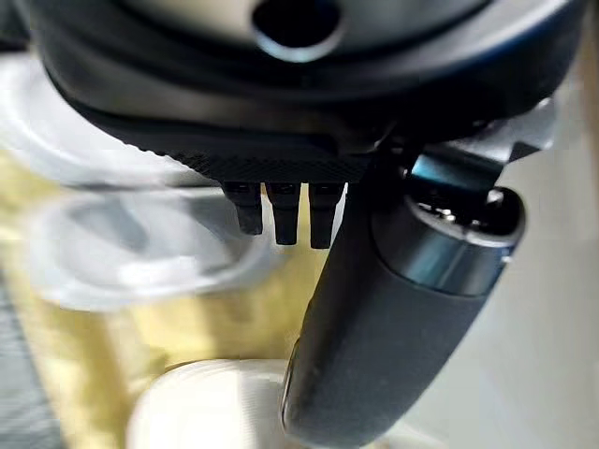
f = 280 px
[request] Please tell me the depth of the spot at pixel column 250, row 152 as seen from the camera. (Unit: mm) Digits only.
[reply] 67
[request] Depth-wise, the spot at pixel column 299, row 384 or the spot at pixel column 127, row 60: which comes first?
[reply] spot at pixel column 127, row 60
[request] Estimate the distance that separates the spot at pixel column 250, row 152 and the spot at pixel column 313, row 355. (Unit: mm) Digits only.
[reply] 61
